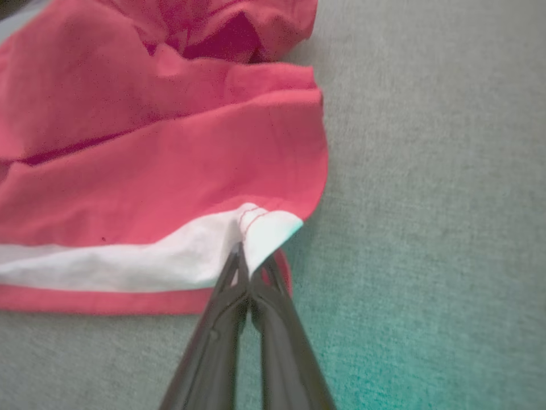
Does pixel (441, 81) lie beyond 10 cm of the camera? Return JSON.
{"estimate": true}

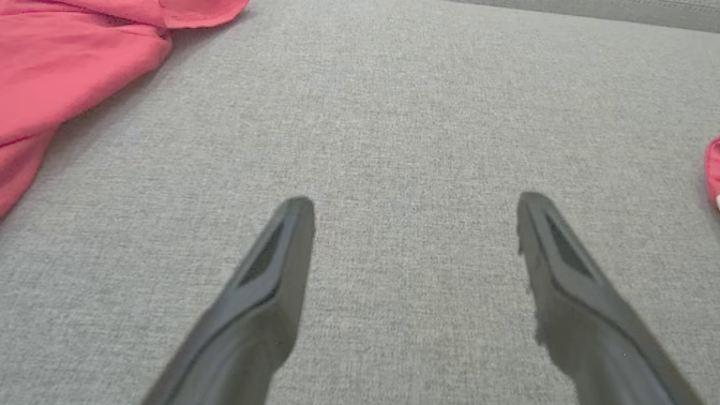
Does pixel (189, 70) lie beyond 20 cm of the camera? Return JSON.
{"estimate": true}

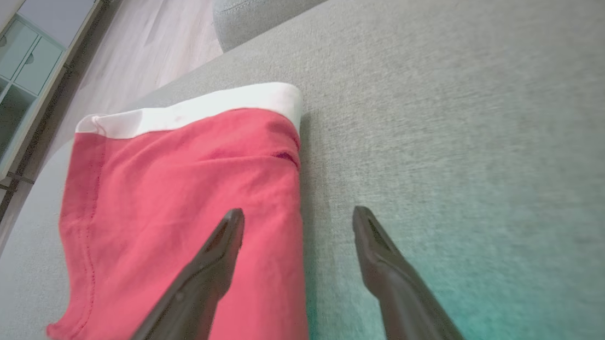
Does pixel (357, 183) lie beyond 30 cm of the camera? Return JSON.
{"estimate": false}

